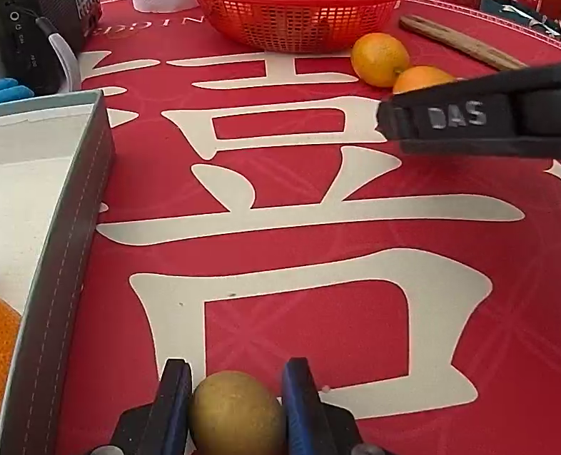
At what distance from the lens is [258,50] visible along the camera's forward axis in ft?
0.943

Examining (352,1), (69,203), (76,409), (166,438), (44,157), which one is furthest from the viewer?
(352,1)

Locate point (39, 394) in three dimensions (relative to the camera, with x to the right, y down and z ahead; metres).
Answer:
(-0.066, 0.046, 0.102)

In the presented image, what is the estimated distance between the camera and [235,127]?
21.7 centimetres

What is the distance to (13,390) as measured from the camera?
0.088 meters

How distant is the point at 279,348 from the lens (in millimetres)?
133

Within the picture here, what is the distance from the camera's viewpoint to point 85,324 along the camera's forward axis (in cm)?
13.6

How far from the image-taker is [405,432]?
114 mm

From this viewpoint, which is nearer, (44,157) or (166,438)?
(166,438)

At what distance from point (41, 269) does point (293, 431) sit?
81mm

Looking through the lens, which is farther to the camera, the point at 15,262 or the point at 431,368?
the point at 15,262

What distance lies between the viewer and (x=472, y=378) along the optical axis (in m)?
0.126

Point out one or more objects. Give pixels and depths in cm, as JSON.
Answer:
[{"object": "tray", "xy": [46, 291], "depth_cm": 11.3}]

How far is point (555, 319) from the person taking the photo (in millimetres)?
141

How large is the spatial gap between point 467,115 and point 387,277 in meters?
0.073

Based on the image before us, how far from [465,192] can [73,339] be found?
0.172m

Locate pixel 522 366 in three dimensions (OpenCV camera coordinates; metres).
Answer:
(0.084, 0.045, 0.129)

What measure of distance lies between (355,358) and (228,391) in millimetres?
48
